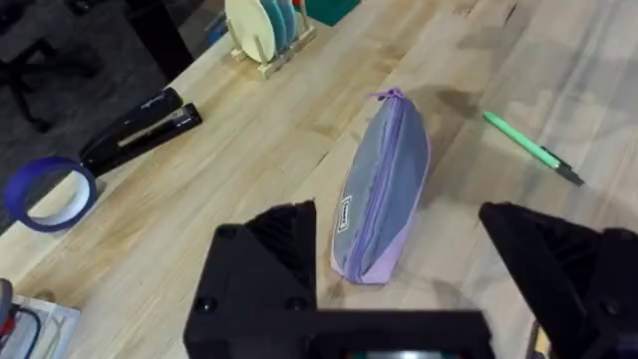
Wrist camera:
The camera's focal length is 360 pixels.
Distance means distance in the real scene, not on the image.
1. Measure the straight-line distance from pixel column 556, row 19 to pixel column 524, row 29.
around 54 millimetres
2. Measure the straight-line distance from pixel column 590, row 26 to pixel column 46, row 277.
around 854 millimetres
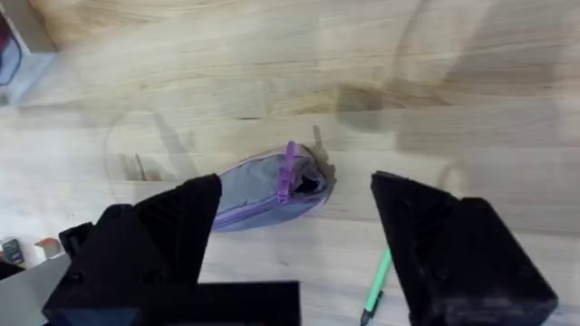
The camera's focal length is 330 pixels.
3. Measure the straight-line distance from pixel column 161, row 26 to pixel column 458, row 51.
around 359 millimetres
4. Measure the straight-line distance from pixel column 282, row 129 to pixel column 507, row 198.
around 254 millimetres
